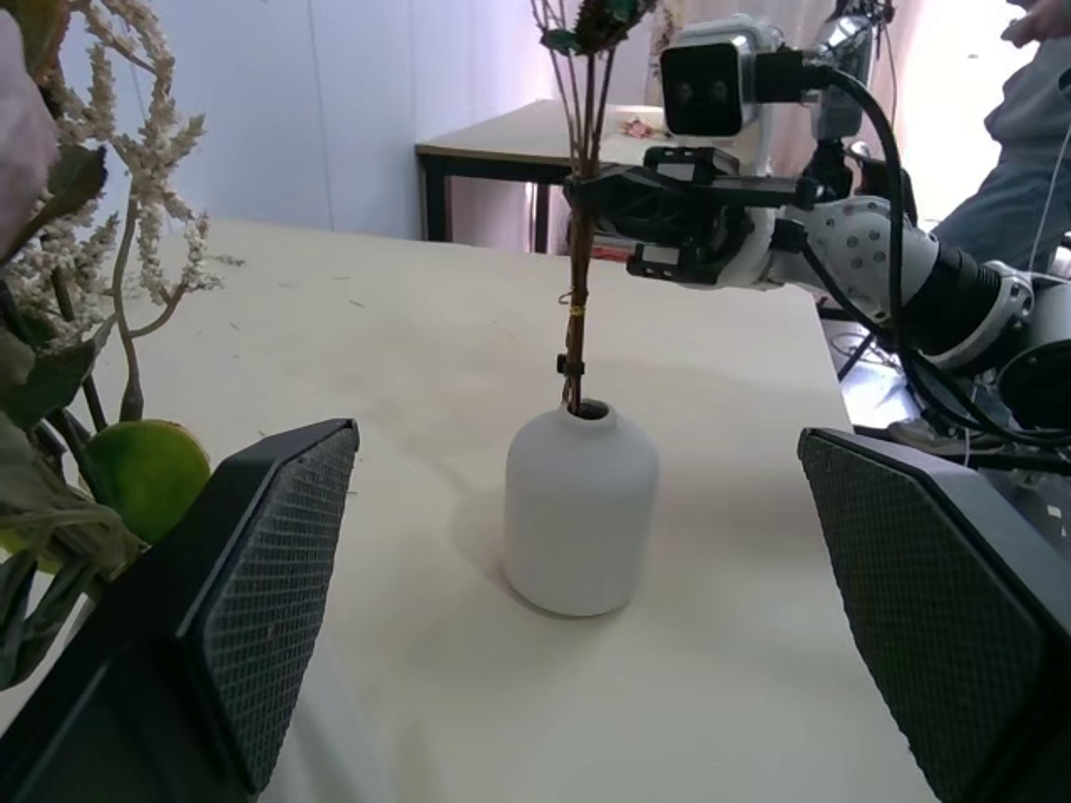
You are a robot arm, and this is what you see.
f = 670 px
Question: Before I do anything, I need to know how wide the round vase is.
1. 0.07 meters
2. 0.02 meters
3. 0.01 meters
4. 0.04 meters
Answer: 1. 0.07 meters

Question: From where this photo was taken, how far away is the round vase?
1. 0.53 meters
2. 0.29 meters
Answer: 2. 0.29 meters

